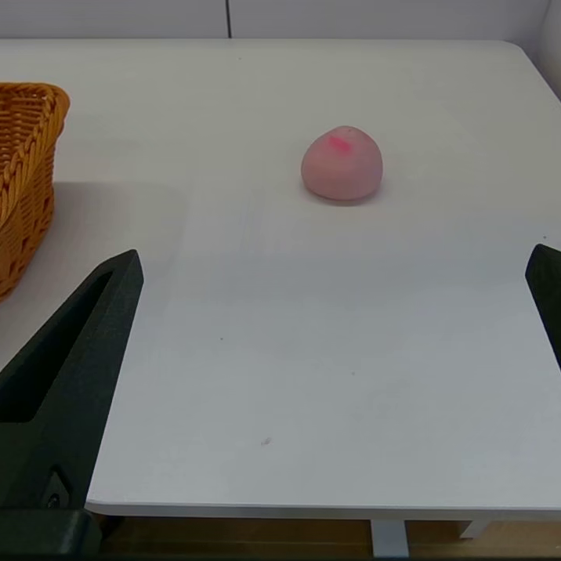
| the peach grip opening | 6 centimetres |
